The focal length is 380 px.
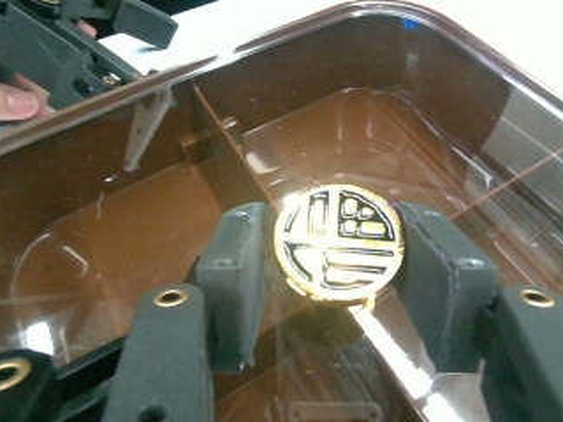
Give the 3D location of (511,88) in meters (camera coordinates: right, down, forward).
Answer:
(0.109, -0.058, 0.176)

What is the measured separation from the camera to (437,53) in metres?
0.203

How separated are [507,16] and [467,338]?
0.319m

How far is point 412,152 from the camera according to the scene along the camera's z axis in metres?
0.218

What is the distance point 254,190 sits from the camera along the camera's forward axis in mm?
171

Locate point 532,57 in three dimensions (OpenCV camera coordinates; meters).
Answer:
(0.181, -0.111, 0.266)

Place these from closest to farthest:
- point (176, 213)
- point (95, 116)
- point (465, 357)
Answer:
point (465, 357) → point (95, 116) → point (176, 213)

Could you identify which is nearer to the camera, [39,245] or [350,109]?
[39,245]

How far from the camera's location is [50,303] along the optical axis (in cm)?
18.5

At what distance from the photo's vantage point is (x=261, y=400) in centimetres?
15.2

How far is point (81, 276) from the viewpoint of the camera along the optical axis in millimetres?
192

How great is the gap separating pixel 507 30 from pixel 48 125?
0.316 meters

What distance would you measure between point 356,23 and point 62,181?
0.566 feet

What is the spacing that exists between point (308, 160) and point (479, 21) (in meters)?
0.200

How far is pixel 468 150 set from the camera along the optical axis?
0.688ft

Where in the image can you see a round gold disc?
(338,241)

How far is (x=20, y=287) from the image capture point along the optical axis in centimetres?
18.7

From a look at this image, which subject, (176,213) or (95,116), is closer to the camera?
(95,116)
